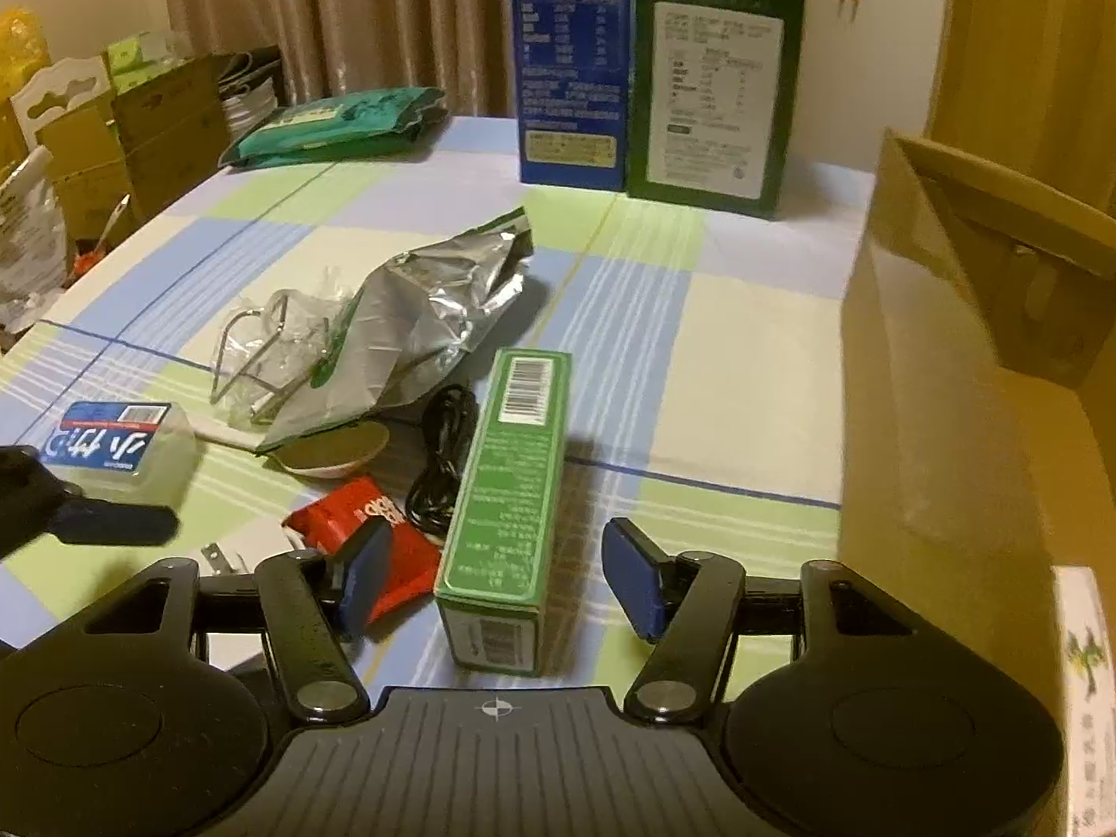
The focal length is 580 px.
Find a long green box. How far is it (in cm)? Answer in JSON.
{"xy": [505, 505], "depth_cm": 17.4}
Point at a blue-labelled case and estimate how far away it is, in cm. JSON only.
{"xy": [117, 447], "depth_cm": 23.1}
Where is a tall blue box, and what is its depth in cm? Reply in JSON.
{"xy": [566, 25], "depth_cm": 36.5}
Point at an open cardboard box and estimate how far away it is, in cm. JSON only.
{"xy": [976, 397], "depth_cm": 10.4}
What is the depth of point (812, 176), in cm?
47.7
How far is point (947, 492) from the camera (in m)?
0.111
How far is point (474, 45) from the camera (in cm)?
120.8
